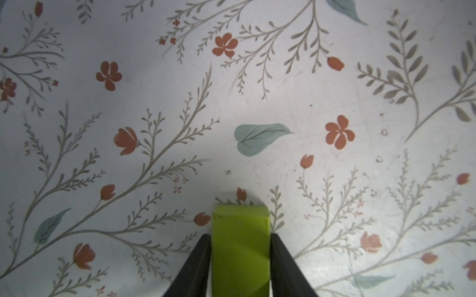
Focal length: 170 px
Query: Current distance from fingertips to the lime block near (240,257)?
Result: The fingertips are 11 millimeters from the lime block near (240,257).
